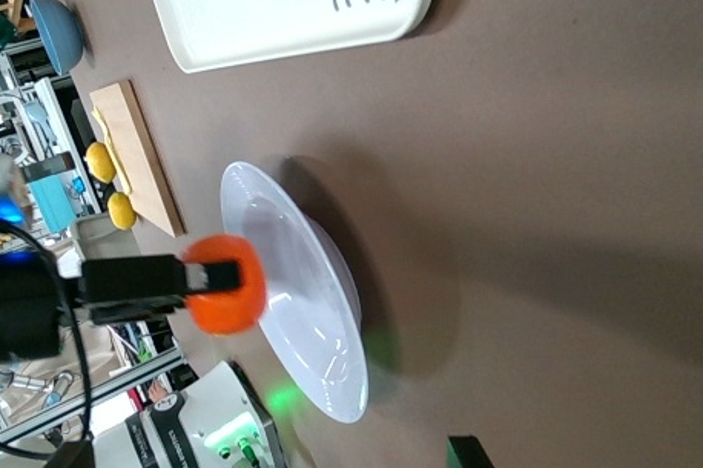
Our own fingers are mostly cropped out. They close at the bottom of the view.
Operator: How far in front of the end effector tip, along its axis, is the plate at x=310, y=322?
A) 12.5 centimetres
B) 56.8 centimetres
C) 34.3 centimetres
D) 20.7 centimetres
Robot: C
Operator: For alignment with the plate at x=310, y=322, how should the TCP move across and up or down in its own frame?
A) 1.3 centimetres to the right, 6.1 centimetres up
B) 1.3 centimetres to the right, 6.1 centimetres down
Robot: B
